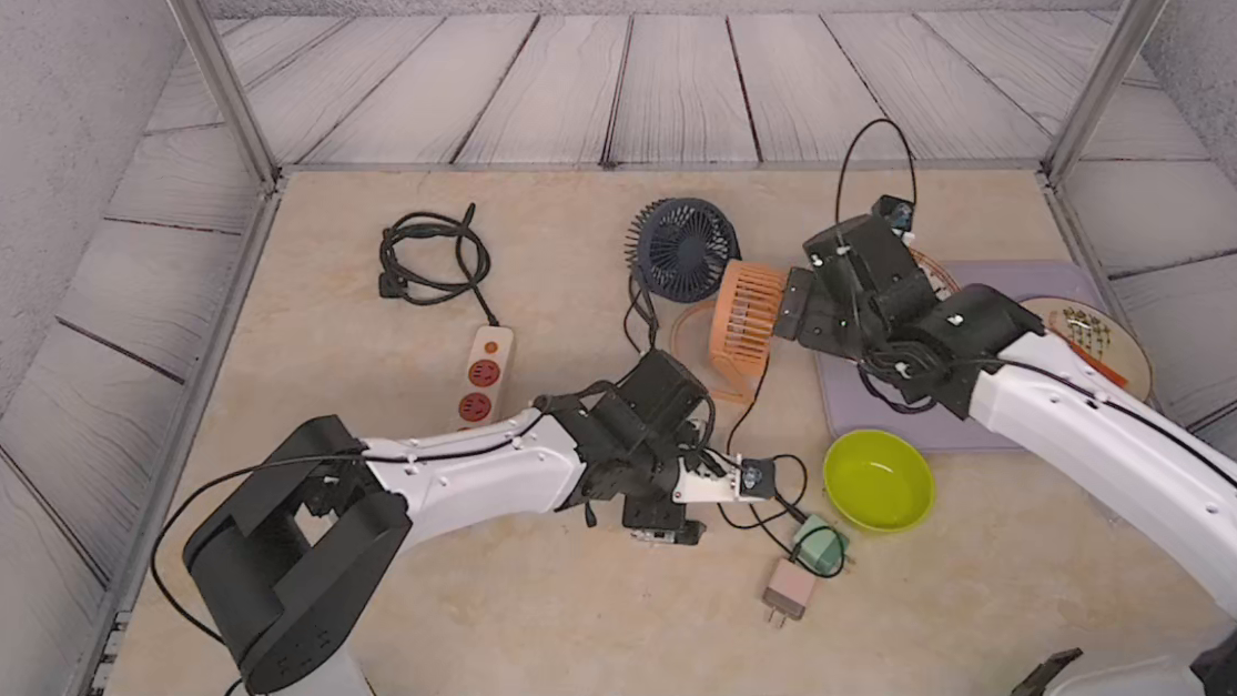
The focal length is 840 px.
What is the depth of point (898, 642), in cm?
81.9
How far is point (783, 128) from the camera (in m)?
1.22
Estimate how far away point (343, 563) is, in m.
0.45
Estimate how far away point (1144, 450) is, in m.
0.47
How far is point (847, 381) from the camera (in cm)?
98.5
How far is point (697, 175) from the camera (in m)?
1.24
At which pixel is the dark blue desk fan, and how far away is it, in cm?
(679, 249), 101.9 cm
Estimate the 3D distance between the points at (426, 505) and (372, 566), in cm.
4.7
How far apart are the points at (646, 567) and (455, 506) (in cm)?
41.0
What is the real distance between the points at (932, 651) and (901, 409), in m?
0.33
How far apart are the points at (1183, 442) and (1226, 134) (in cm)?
63.0
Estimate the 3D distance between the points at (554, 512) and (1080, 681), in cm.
40.6
